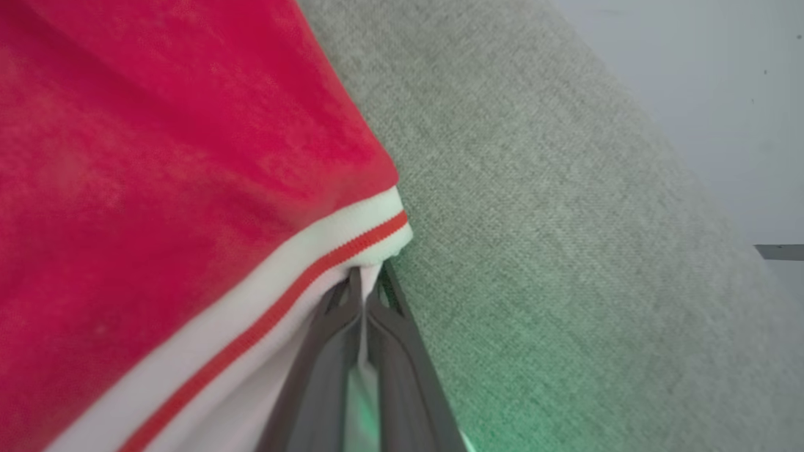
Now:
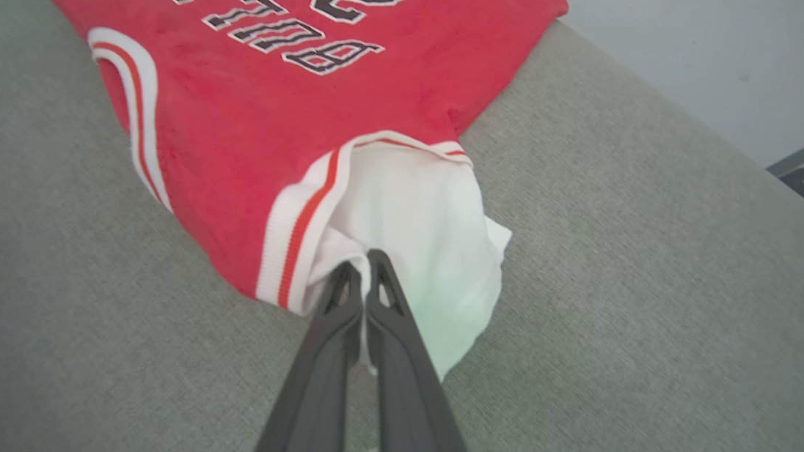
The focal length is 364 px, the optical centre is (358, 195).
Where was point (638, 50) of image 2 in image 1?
out of view
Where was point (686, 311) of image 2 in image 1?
out of view
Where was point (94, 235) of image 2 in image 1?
out of view
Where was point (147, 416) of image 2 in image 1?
out of view
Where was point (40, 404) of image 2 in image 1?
out of view
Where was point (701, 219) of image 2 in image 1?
out of view
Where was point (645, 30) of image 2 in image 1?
out of view
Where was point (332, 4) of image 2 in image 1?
out of view
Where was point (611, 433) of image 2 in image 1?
out of view
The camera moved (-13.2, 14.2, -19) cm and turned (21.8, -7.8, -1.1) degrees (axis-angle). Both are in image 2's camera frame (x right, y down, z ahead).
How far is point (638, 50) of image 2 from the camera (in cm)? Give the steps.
Same point in image 1: out of view, so can't triangulate
Depth by eye ≈ 44.5 cm
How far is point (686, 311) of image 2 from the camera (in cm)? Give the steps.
Same point in image 1: out of view, so can't triangulate
Depth by eye ≈ 20.3 cm
